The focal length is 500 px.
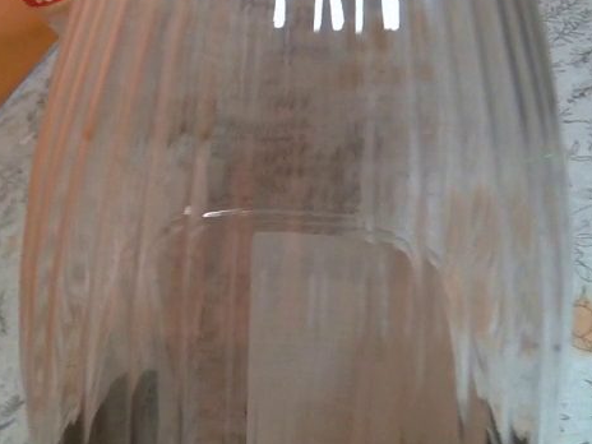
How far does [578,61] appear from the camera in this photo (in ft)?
0.89

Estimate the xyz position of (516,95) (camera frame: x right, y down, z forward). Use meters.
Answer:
(0.121, -0.070, 0.279)

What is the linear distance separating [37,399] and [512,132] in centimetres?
29.3

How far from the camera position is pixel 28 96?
442 millimetres

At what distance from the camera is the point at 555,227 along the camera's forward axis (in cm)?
23.7

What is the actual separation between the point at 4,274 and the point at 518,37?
0.36m

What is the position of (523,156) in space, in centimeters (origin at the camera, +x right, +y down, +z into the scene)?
(11.8, -3.4, 26.3)

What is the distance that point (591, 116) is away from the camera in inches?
9.90

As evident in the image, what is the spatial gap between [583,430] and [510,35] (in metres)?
0.22

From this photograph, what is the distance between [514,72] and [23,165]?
35.7 centimetres

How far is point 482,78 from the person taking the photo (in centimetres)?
28.5

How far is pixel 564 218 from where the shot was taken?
0.23m

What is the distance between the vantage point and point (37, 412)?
25.7 centimetres

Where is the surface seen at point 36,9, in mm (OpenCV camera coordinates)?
(-134, -109, 249)

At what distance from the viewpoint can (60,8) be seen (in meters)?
0.24

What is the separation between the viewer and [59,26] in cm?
25.8
